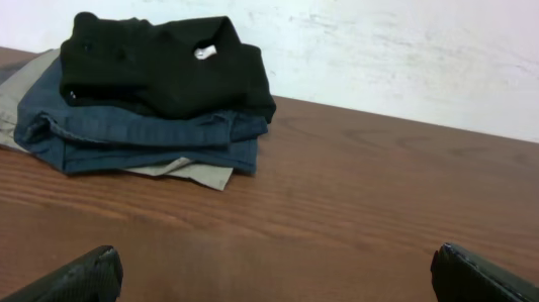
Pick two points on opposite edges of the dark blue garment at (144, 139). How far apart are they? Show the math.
Real size ≈ 24.5 cm
Edge pixels: (18, 104), (254, 170)
Size in pixels = √((254 − 18)² + (170 − 104)²) = 245 px
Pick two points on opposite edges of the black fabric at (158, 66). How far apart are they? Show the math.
Real size ≈ 22.4 cm
Edge pixels: (61, 63), (264, 70)
Size in pixels = √((264 − 61)² + (70 − 63)²) = 203 px
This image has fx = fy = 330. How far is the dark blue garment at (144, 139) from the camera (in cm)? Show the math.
Distance from the camera = focal length × real size / size in pixels = 330 × 24.5 / 245 = 33.0 cm
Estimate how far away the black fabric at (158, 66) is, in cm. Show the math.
Distance from the camera = focal length × real size / size in pixels = 330 × 22.4 / 203 = 36.4 cm
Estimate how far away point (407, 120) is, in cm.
63.6
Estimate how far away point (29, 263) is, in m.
0.251
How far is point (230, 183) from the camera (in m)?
0.378
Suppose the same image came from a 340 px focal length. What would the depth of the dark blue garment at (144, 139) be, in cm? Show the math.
Distance from the camera = focal length × real size / size in pixels = 340 × 24.5 / 245 = 34.0 cm
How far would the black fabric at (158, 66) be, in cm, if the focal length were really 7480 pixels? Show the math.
Distance from the camera = focal length × real size / size in pixels = 7480 × 22.4 / 203 = 825.4 cm
